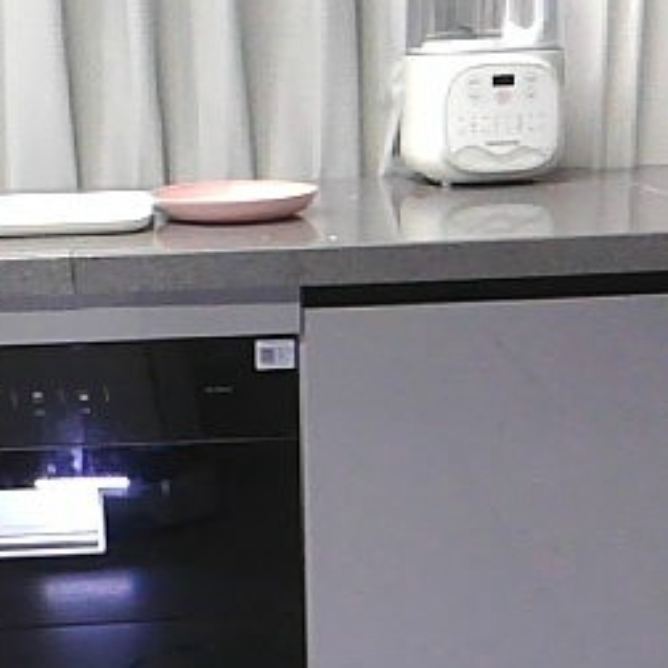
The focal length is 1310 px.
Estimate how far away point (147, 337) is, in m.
1.340
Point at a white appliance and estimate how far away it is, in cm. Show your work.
Location: (481, 91)
Edges: (414, 47), (557, 47)
Size in the image = 557 - 414 = 143 px
Real size ≈ 18.1 cm
Depth = focal length * real size / size in the image = 1310 * 18.1 / 143 = 165.8 cm
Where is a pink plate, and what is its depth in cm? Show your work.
Location: (245, 197)
Edges: (155, 201), (311, 201)
Size in the image = 311 - 155 = 156 px
Real size ≈ 17.6 cm
Depth = focal length * real size / size in the image = 1310 * 17.6 / 156 = 147.8 cm
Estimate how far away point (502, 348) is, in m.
1.351
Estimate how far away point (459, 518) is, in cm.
141.8
